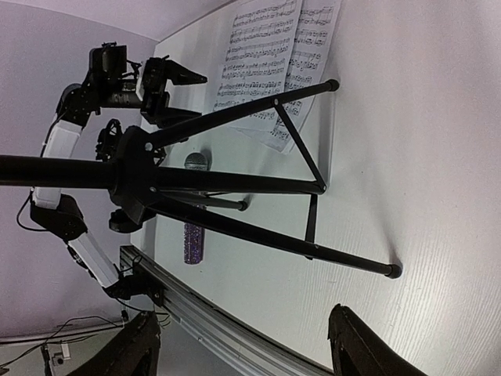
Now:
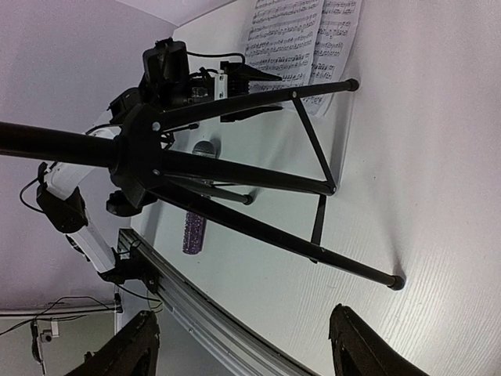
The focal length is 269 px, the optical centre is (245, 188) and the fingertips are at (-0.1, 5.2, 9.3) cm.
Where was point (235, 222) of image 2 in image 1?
[232, 228]
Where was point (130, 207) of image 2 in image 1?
[132, 224]
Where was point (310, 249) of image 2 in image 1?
[305, 247]
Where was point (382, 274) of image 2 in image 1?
[378, 264]
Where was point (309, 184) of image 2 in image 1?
[300, 185]
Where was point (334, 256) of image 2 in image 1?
[330, 252]
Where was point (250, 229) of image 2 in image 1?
[247, 234]
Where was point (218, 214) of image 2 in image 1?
[214, 223]
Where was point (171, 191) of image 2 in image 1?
[168, 205]
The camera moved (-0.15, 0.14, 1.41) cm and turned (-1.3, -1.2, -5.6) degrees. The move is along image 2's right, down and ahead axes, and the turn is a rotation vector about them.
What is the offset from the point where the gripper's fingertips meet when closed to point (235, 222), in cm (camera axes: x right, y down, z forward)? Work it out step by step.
Match in image 1: (232, 228)
Lens distortion: small
Without the rotation = (232, 228) rotated by (1.3, 1.2, 5.6) degrees = (234, 221)
Disparity in x = 234 - 235 = -1 px, too small to triangulate
Estimated depth: about 18.5 cm
Right of the camera = (x - centre x) * depth / focal length = (235 - 245) * 18.5 / 269 = -0.7 cm
Down from the camera = (y - centre y) * depth / focal length = (222 - 188) * 18.5 / 269 = 2.3 cm
From the fingertips = (right, down, depth) - fingertips = (-0.7, 2.3, 18.5) - (-0.1, 5.2, 9.3) = (-0.6, -2.9, 9.2) cm
Between the fingers? no
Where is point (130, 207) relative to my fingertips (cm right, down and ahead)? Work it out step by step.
Match in image 1: (132, 224)
Lens distortion: small
Without the rotation = (132, 224) rotated by (1.3, 1.2, 5.6) degrees = (136, 207)
Disparity in x = 136 - 130 = 6 px, too small to triangulate
Estimated depth: about 16.4 cm
Right of the camera: about -7.4 cm
Down from the camera: about 1.2 cm
From the fingertips = (right, down, depth) - fingertips = (-7.4, 1.2, 16.4) - (-0.1, 5.2, 9.3) = (-7.3, -4.0, 7.1) cm
Between the fingers? no
